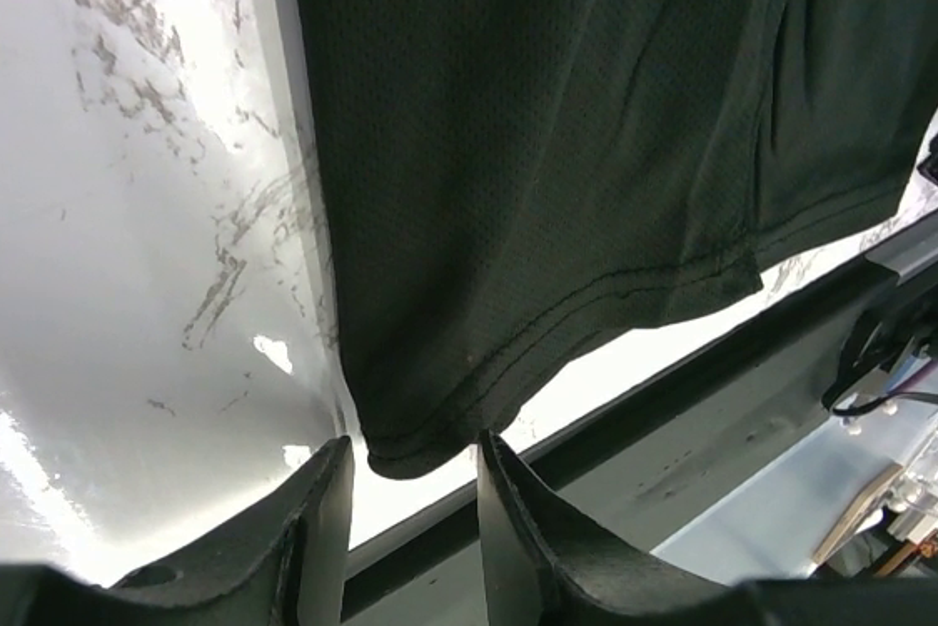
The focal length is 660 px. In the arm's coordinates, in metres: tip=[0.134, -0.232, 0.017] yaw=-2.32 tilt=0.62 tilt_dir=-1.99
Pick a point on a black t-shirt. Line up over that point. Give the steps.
Black t-shirt: at (573, 154)
Spot straight below the gripper: (397, 434)
Gap right in the image ≈ 0.044 m
Gap up in the image ≈ 0.059 m
Image right, in the arm's axes = (cos(yaw), sin(yaw)) = (cos(-2.32), sin(-2.32)) = (-0.681, -0.732)
Image up, in the arm's axes = (-sin(yaw), cos(yaw)) = (0.732, -0.681)
Move = gap right * image right + gap up * image up = 0.044 * (-0.681, -0.732) + 0.059 * (0.732, -0.681) = (0.013, -0.072) m
New position = tip + move = (0.134, -0.232) + (0.013, -0.072) = (0.147, -0.304) m
Length of the move = sqrt(0.013^2 + (-0.072)^2) = 0.073 m
Lined up before the move (within 0.02 m)? 0.073 >= 0.02, so no
